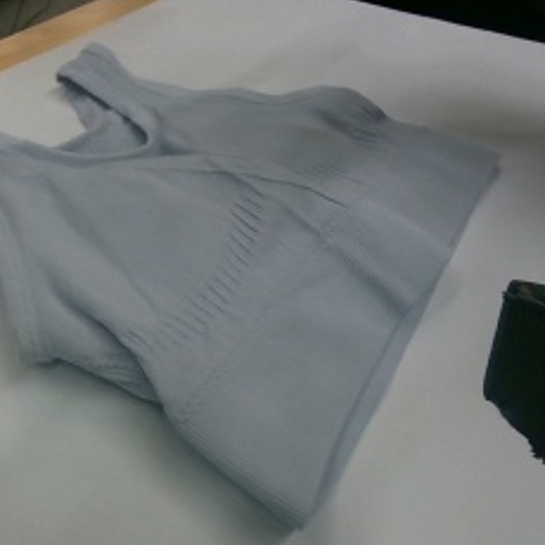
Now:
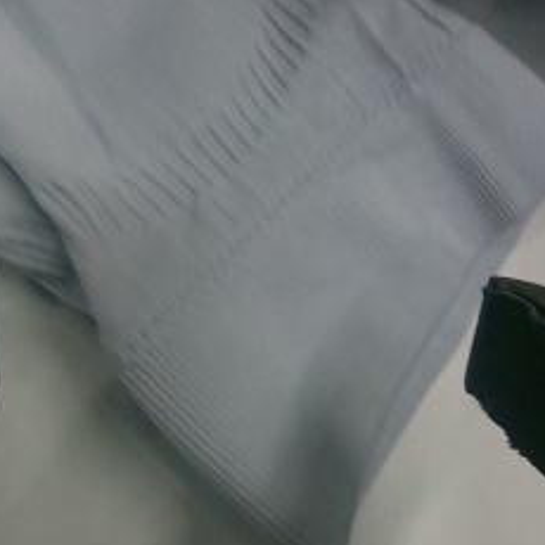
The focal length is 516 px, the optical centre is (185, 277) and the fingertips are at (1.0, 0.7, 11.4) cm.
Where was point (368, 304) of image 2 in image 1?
[320, 373]
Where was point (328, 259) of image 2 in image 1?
[289, 350]
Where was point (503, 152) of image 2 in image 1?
[391, 269]
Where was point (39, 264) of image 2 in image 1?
[124, 377]
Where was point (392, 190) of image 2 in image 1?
[325, 303]
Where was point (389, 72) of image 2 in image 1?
[310, 233]
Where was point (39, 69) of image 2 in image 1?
[109, 269]
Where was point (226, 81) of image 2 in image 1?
[214, 257]
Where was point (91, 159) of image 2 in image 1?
[145, 314]
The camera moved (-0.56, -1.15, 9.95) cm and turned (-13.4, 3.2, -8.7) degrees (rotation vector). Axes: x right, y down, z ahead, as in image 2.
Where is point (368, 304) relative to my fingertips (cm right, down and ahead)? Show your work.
In image 1: (320, 373)
Lens distortion: small
Corrected for the turn = (320, 373) rotated by (13.4, -3.2, 8.7) degrees = (281, 268)
Shift in x = 281 - 368 = -87 px
Pixels from centre = 281 - 185 = 96 px
Depth = (focal length * move right - pixels from centre * move ahead) / shift = (516 * (-0.56) - 96 * 9.95) / (-87) = (-288.96 - 955.2) / (-87) = -1244.16 / (-87) = 14.3 cm
Right of the camera = (x - centre x) * depth / focal length = (368 - 185) * 14.3 / 516 = 5.1 cm
Down from the camera = (y - centre y) * depth / focal length = (304 - 277) * 14.3 / 516 = 0.7 cm
From the fingertips = (right, down, depth) - fingertips = (5.1, 0.7, 14.3) - (1.0, 0.7, 11.4) = (4.1, 0.0, 2.9) cm
If I closed now, would that point be between the fingertips? no
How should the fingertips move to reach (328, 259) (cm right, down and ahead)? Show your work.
In image 1: (289, 350)
Lens distortion: small
Corrected for the turn = (289, 350) rotated by (13.4, -3.2, 8.7) degrees = (256, 241)
Shift in x = 256 - 328 = -72 px
Pixels from centre = 256 - 185 = 71 px
Depth = (focal length * move right - pixels from centre * move ahead) / shift = (516 * (-0.56) - 71 * 9.95) / (-72) = (-288.96 - 706.45) / (-72) = -995.41 / (-72) = 13.8 cm
Right of the camera = (x - centre x) * depth / focal length = (328 - 185) * 13.8 / 516 = 3.8 cm
Down from the camera = (y - centre y) * depth / focal length = (259 - 277) * 13.8 / 516 = -0.5 cm
From the fingertips = (right, down, depth) - fingertips = (3.8, -0.5, 13.8) - (1.0, 0.7, 11.4) = (2.8, -1.2, 2.4) cm
If I closed now, would that point be between the fingertips? no
